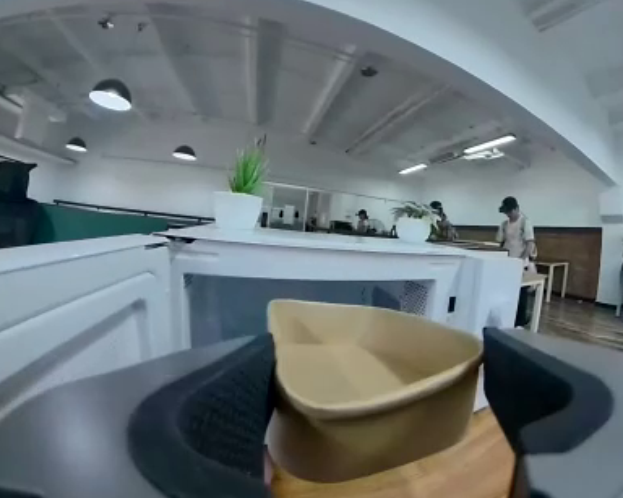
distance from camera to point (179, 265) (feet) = 0.7
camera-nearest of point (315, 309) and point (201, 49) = point (315, 309)
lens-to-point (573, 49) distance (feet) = 3.9
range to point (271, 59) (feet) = 10.8
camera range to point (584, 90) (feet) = 4.8
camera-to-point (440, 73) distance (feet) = 3.9
